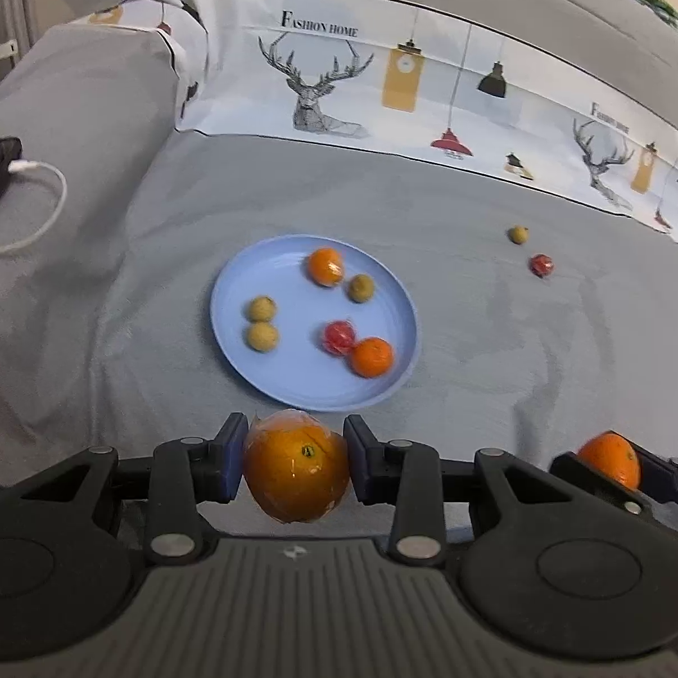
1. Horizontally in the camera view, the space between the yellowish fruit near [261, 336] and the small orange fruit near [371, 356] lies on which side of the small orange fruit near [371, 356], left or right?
left
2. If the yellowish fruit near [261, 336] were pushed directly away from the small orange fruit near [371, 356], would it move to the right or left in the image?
left
